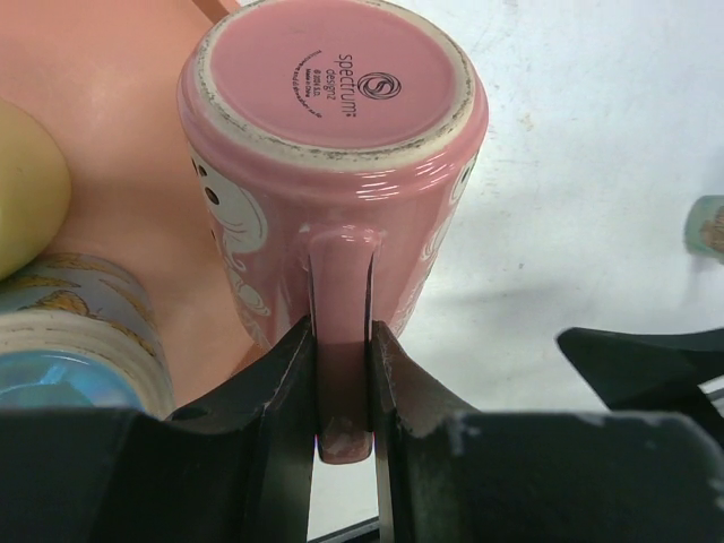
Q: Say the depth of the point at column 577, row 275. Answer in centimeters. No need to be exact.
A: 46 centimeters.
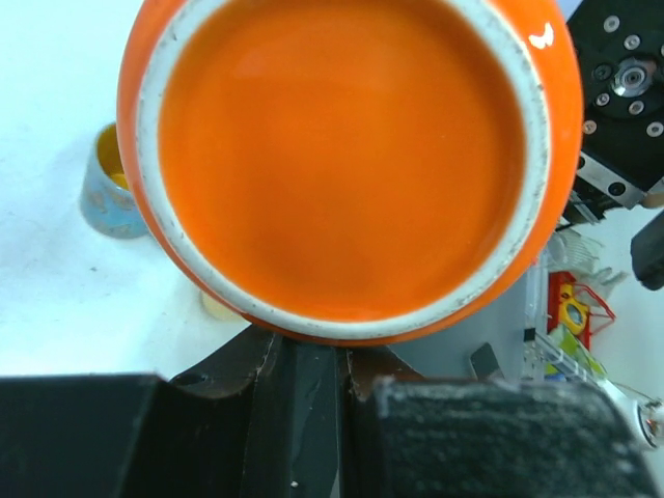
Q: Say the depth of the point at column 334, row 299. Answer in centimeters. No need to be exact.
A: 8 centimeters.
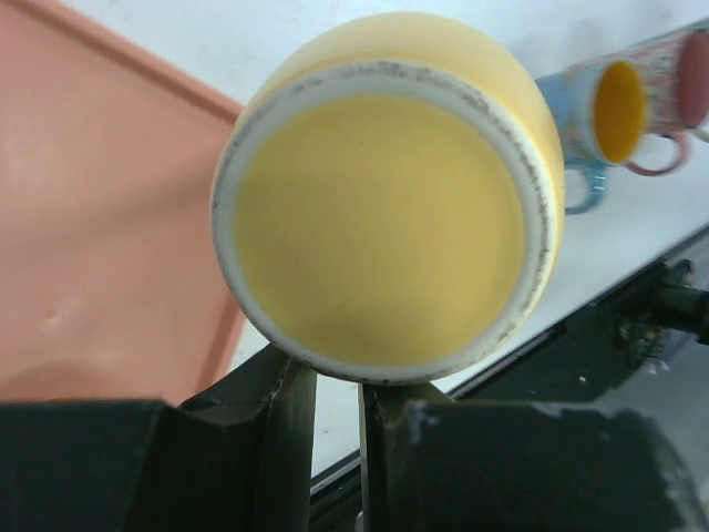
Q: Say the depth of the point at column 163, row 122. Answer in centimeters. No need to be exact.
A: 28 centimeters.
